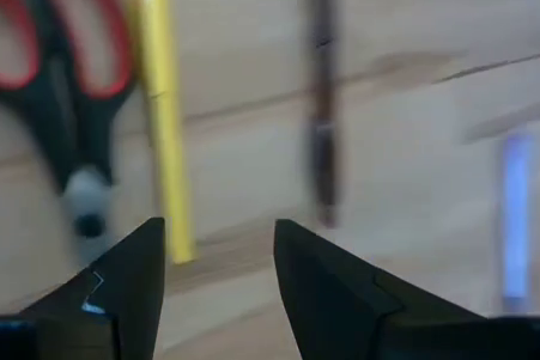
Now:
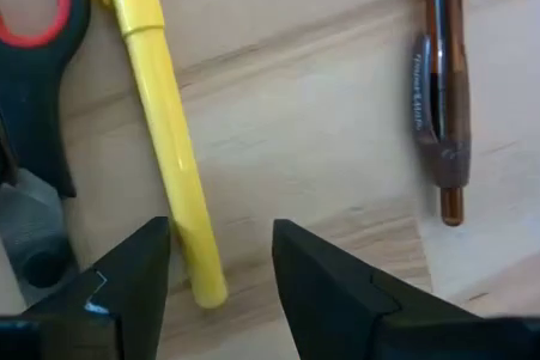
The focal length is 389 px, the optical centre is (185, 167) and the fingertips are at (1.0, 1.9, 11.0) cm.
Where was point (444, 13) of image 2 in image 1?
[325, 104]
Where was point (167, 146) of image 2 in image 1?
[171, 164]
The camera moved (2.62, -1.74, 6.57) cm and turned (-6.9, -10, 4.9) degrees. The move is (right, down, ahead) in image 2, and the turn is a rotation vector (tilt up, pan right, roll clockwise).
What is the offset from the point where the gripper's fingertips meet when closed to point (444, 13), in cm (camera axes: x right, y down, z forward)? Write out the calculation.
Match in image 1: (325, 104)
Lens distortion: small
Corrected for the turn = (325, 104) rotated by (6.9, 10, -4.9) degrees = (405, 31)
Parallax in x = 405 − 444 = -39 px
Pixels from centre = 405 − 185 = 220 px
Depth = (focal length × move right − pixels from centre × move ahead) / parallax = (389 × 2.62 − 220 × 6.57) / (-39) = (1019.18 − 1445.4) / (-39) = -426.22 / (-39) = 10.9 cm
Right of the camera = (x − centre x) × depth / focal length = (444 − 185) × 10.9 / 389 = 7.3 cm
Down from the camera = (y − centre y) × depth / focal length = (13 − 167) × 10.9 / 389 = -4.3 cm
Offset = (right, down, depth) − fingertips = (7.3, -4.3, 10.9) − (1.0, 1.9, 11.0) = (6.3, -6.2, -0.1) cm
Between the fingers? no
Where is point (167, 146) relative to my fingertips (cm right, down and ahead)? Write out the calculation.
Match in image 1: (171, 164)
Lens distortion: small
Corrected for the turn = (171, 164) rotated by (6.9, 10, -4.9) degrees = (237, 115)
Parallax in x = 237 − 167 = 70 px
Pixels from centre = 237 − 185 = 52 px
Depth = (focal length × move right − pixels from centre × move ahead) / parallax = (389 × 2.62 − 52 × 6.57) / 70 = (1019.18 − 341.64) / 70 = 677.54 / 70 = 9.7 cm
Right of the camera = (x − centre x) × depth / focal length = (167 − 185) × 9.7 / 389 = -0.4 cm
Down from the camera = (y − centre y) × depth / focal length = (146 − 167) × 9.7 / 389 = -0.5 cm
Offset = (right, down, depth) − fingertips = (-0.4, -0.5, 9.7) − (1.0, 1.9, 11.0) = (-1.4, -2.4, -1.3) cm
Between the fingers? no
